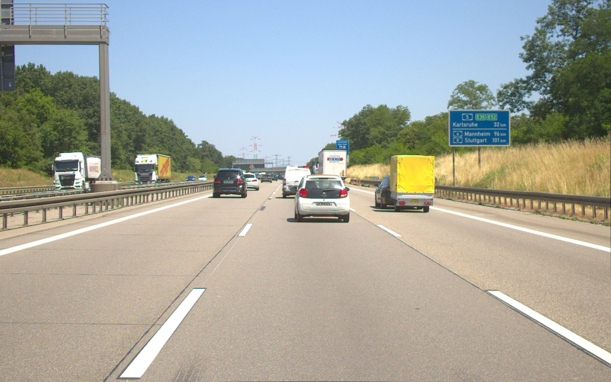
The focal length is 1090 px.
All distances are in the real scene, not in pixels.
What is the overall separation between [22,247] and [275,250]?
4.66 meters

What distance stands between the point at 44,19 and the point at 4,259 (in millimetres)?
32955

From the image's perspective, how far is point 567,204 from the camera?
42.8m

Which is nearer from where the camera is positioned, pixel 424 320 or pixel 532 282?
pixel 424 320

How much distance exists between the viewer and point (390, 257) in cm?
1888

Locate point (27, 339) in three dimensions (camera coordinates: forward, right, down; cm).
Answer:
(952, -241, 132)

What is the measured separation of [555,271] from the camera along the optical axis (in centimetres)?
1669

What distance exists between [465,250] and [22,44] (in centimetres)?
3295

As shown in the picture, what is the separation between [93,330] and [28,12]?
4093cm

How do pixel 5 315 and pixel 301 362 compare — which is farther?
pixel 5 315

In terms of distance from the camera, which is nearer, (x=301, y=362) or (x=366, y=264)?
(x=301, y=362)

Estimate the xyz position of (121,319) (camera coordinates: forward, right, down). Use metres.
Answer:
(10.82, -1.81, 1.31)

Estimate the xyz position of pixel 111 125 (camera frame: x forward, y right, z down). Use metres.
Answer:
(47.53, -8.38, -2.66)

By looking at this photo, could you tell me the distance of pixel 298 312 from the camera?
37.7 ft

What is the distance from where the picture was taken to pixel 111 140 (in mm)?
47627

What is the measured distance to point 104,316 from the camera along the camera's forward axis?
36.2 ft

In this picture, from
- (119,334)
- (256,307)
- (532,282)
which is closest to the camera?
(119,334)

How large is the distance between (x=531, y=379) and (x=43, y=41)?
4312cm

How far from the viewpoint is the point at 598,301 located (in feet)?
41.9

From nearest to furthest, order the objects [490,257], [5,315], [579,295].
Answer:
1. [5,315]
2. [579,295]
3. [490,257]

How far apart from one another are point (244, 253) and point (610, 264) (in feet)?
20.5

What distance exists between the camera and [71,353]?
28.8 ft

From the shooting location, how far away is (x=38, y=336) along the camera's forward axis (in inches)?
377
